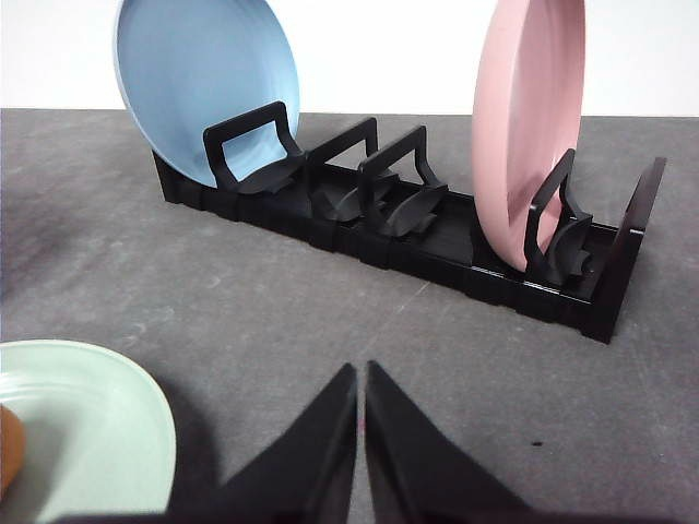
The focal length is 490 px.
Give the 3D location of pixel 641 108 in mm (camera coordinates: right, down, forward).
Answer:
(373, -201, 656)

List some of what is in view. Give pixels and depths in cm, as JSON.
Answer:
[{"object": "pink plate", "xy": [530, 124], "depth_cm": 37.0}]

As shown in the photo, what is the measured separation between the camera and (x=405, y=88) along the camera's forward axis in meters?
0.68

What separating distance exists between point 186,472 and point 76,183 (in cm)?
39.7

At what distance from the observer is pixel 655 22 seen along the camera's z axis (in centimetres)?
59.7

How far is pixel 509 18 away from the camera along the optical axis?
24.5cm

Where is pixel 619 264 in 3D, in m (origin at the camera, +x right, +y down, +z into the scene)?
(0.148, 0.002, 0.281)

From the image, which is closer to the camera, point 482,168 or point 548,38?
point 482,168

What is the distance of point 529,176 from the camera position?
0.39 meters

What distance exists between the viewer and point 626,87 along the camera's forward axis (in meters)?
0.64

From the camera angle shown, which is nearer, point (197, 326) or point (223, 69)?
point (197, 326)

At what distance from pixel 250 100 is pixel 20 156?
0.31m

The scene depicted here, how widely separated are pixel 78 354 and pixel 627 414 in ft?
0.96

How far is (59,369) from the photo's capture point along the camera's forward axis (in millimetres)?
270

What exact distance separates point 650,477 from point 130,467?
9.41 inches

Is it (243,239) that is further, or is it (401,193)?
(401,193)

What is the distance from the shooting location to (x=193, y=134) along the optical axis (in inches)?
17.73

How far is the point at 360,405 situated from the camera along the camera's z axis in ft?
0.86
